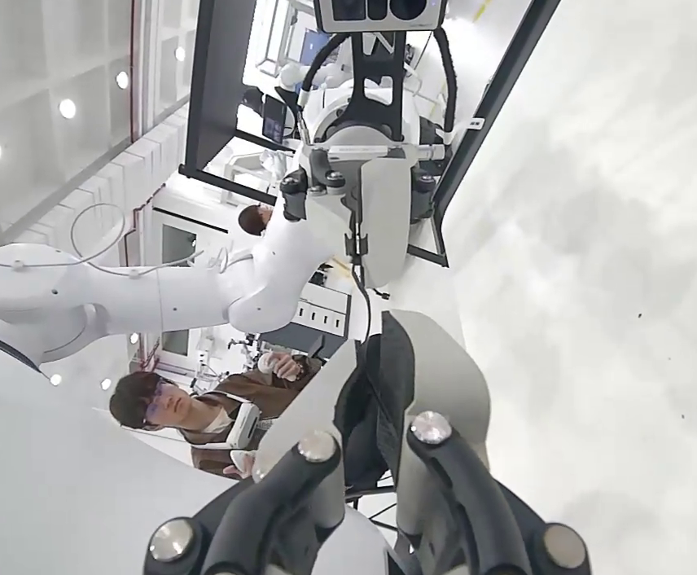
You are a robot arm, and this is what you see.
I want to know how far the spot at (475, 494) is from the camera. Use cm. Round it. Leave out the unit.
7

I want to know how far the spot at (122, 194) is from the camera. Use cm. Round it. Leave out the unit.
387

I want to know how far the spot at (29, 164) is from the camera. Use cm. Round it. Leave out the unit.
308

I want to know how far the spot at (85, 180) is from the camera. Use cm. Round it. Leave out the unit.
366

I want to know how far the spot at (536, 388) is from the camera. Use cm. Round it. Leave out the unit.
27

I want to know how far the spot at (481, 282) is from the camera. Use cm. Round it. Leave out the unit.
40

